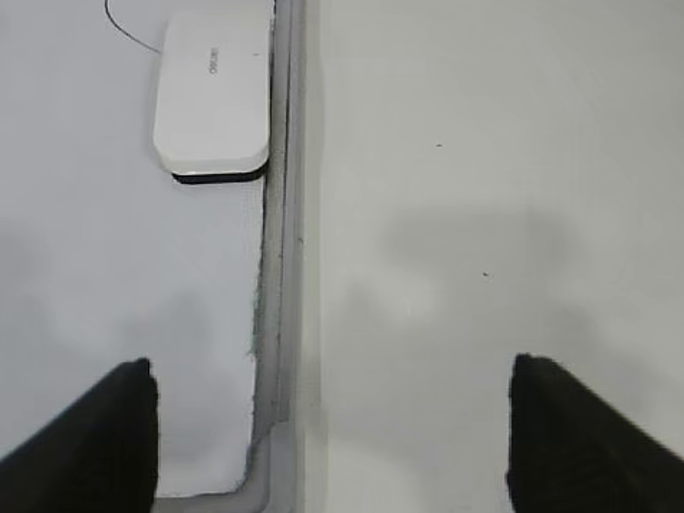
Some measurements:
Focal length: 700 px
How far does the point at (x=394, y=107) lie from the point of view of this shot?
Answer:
459 millimetres
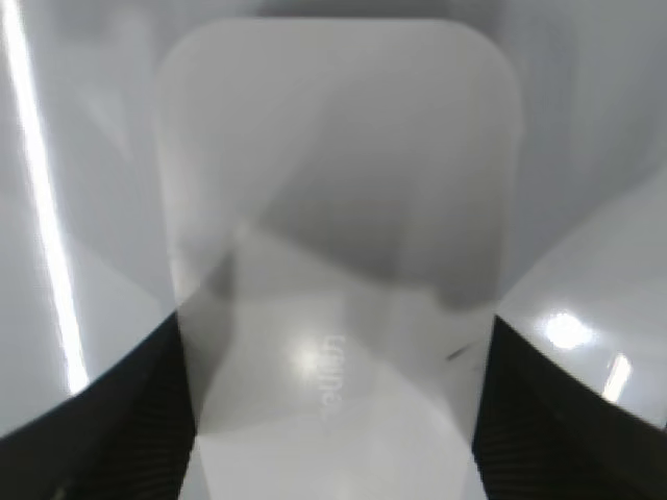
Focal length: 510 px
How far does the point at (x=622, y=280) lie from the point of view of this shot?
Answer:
120 millimetres
